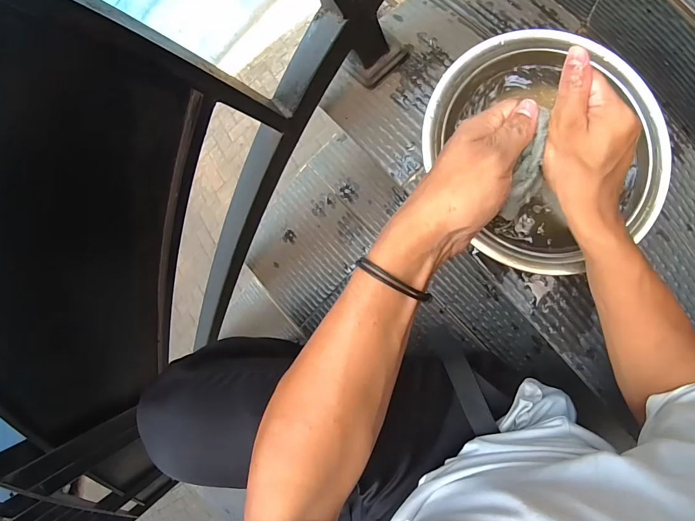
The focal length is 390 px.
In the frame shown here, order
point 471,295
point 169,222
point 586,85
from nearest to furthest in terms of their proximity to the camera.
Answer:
point 586,85 < point 169,222 < point 471,295

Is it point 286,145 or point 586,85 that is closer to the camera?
point 586,85

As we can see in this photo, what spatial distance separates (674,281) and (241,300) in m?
0.809

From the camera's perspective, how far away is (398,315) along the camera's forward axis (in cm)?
24.6

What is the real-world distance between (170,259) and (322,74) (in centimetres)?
25.9

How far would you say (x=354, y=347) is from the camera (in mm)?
237

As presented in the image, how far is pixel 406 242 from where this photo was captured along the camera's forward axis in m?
0.237

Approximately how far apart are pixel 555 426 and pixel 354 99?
0.414 metres

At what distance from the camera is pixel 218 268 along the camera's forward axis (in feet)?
1.922

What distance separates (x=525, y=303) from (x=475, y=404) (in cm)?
12.1

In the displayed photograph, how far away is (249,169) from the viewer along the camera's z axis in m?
0.451

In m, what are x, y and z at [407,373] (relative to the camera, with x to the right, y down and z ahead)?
(0.063, 0.124, 0.410)

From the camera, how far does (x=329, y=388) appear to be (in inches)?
9.13

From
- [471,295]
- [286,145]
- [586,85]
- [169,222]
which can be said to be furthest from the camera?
[471,295]

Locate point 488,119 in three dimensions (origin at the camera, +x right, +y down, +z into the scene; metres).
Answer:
(0.091, -0.097, 0.238)

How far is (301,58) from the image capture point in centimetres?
34.6

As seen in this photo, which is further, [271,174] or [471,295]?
[471,295]

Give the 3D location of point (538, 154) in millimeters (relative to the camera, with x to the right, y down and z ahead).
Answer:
(128, -75, 237)

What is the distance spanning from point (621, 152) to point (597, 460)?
0.691 feet

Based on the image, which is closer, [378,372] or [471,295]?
[378,372]

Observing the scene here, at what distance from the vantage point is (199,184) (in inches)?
106.39

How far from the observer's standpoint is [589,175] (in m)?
0.219

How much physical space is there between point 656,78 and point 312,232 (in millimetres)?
528
